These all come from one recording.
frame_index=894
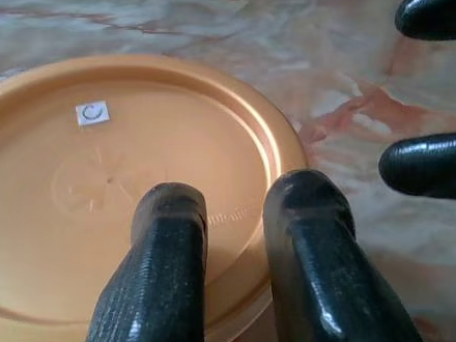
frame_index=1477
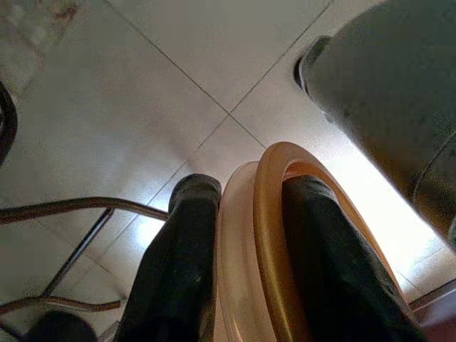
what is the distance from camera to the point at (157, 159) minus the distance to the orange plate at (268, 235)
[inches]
22.0
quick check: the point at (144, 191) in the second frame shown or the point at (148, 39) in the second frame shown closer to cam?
point at (148, 39) in the second frame shown
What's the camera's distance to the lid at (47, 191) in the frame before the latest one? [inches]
5.1
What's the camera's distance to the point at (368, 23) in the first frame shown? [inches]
13.3
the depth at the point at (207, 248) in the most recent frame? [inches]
2.6
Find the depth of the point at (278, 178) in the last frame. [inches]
3.7
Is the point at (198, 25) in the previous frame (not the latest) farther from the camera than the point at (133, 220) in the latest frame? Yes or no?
no
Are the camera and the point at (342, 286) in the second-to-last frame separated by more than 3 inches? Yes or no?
no
